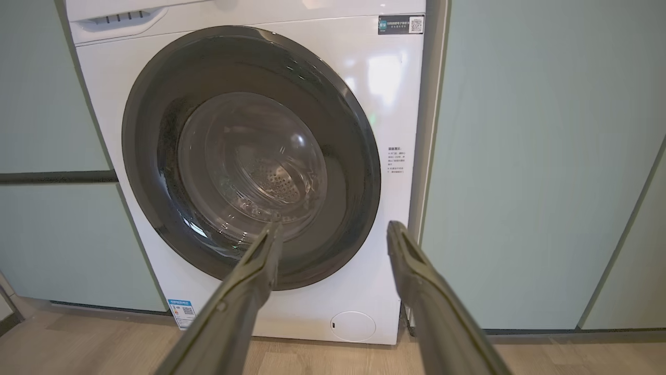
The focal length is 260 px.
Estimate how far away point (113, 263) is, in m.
0.65
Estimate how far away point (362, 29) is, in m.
0.40
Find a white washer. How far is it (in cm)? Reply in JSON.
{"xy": [264, 108], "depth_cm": 46.1}
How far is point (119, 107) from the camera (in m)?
0.48
